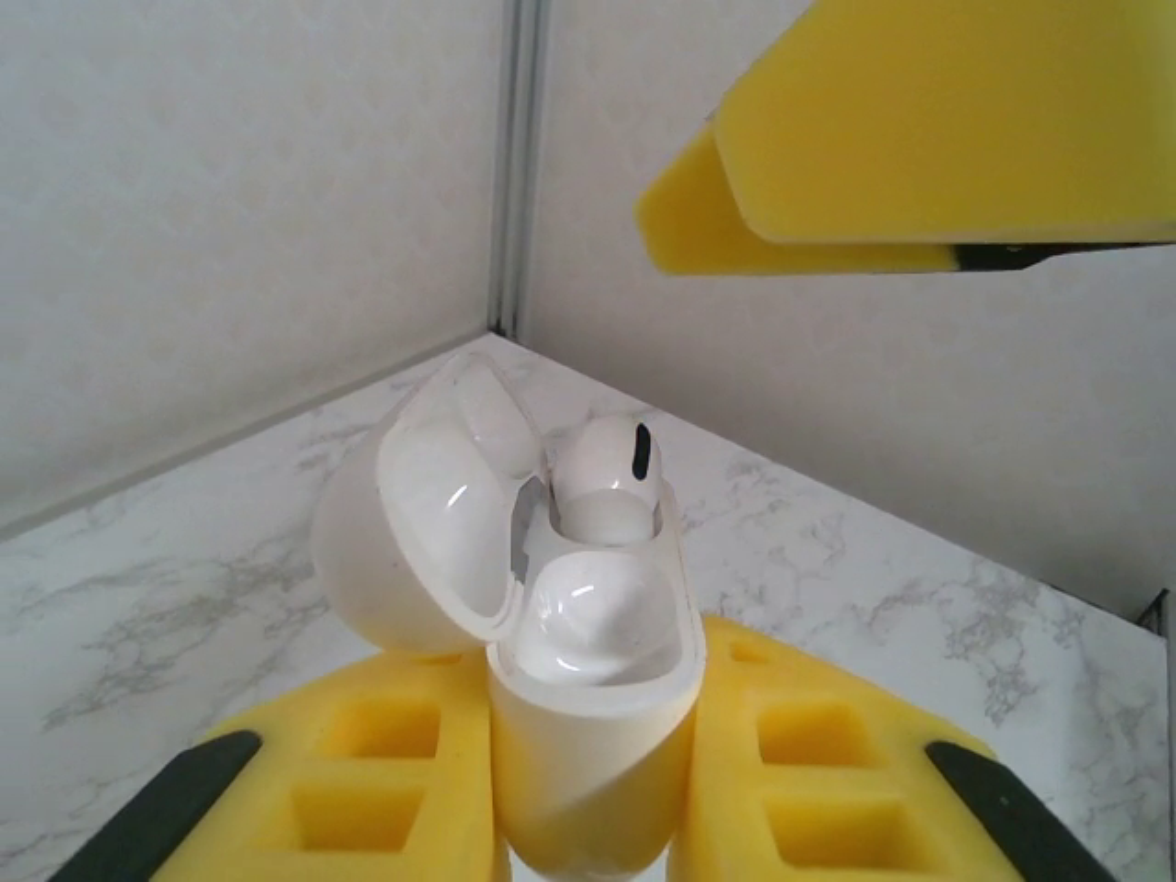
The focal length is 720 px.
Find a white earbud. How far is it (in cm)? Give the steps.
Position in the image: (607, 482)
Edges: (554, 480), (660, 480)
Span in the image = 660 - 554 = 106 px
True span ~ 1.5 cm
Distance = focal length * true span / span in the image = 720 * 1.5 / 106 = 10.2 cm
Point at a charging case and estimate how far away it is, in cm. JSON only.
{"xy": [443, 552], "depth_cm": 6.7}
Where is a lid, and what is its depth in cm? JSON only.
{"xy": [423, 519], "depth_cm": 6.6}
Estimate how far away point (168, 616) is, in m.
0.455
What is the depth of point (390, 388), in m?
0.722
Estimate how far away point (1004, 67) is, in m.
0.054
